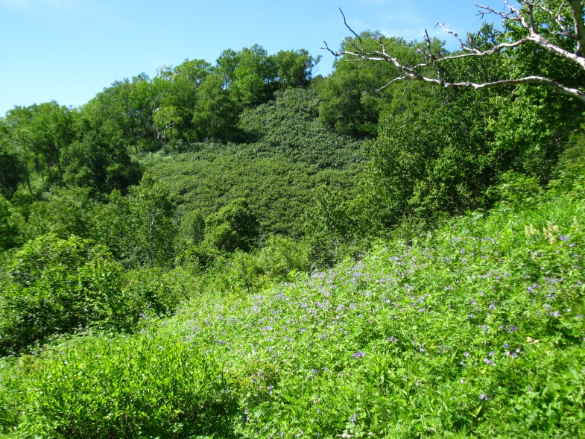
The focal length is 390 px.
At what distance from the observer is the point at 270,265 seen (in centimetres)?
1675

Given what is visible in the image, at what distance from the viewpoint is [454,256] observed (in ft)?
20.7

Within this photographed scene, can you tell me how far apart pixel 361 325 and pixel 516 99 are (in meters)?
10.8

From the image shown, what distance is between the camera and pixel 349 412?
360 cm

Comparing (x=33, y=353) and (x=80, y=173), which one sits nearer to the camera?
(x=33, y=353)

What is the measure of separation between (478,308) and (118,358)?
13.9 ft

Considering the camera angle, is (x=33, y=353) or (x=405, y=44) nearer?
(x=33, y=353)

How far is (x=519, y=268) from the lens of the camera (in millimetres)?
4985

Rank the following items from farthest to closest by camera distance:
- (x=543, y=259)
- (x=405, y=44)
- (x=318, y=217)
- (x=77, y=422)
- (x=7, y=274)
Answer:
(x=405, y=44)
(x=318, y=217)
(x=7, y=274)
(x=543, y=259)
(x=77, y=422)

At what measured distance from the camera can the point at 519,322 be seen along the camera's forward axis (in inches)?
158

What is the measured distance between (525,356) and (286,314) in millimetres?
3906

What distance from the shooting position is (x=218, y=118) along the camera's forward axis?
66.1 meters

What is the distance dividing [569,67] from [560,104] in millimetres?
1216

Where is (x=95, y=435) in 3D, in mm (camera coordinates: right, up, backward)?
(-2137, -2339, -4258)

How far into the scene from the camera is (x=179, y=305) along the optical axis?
1206 centimetres

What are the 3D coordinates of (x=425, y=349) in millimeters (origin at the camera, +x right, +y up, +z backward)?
(1410, -1385, -4128)

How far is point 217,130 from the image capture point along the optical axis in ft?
215

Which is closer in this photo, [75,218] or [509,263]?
[509,263]

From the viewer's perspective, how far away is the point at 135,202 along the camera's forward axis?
34.2m

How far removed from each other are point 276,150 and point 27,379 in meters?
55.0

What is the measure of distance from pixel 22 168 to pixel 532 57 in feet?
199

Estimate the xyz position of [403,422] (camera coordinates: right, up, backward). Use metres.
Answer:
(0.93, -1.70, -3.25)

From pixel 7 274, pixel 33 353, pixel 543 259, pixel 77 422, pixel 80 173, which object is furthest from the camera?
pixel 80 173
